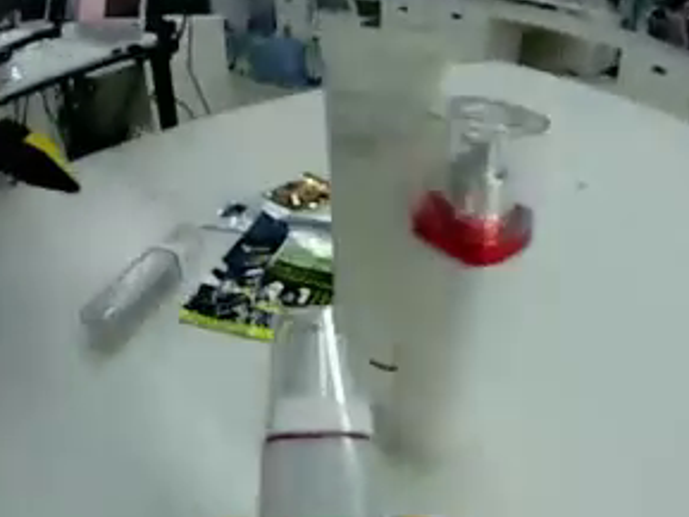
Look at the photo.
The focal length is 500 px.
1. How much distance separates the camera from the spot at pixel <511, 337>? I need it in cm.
30.7
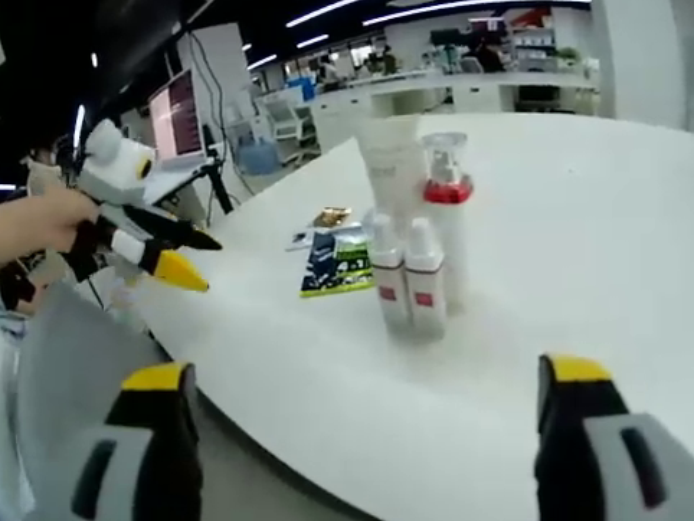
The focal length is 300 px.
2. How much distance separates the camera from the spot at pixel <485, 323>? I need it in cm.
26.0
